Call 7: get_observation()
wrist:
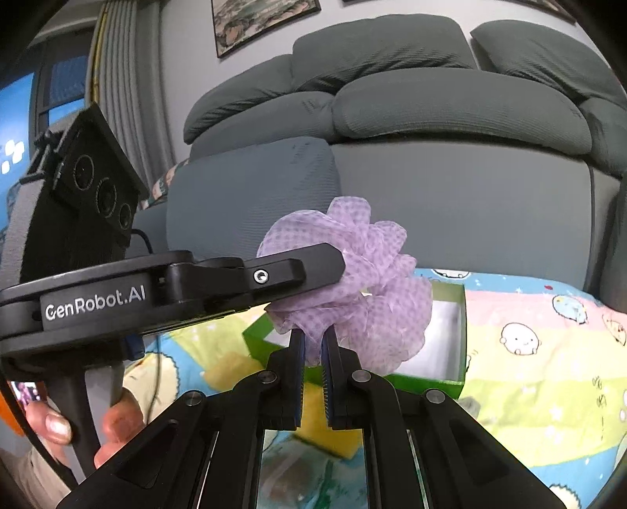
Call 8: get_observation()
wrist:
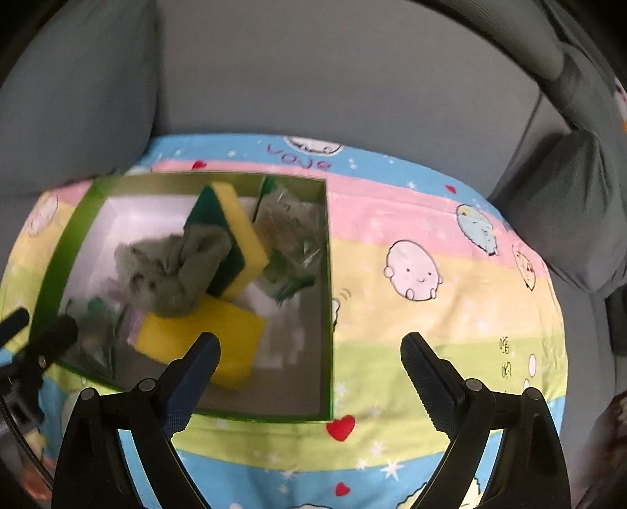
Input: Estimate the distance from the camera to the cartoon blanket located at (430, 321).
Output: 9 inches
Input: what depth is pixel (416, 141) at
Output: 15 inches
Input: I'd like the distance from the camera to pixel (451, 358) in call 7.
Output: 10 inches
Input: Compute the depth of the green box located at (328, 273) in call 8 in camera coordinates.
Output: 7 inches
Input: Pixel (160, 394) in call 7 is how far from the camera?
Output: 10 inches
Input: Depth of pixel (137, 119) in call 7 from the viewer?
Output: 37 inches
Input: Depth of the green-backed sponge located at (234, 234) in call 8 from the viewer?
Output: 7 inches
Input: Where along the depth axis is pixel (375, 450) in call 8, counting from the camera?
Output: 7 inches
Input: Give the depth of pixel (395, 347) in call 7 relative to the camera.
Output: 5 inches
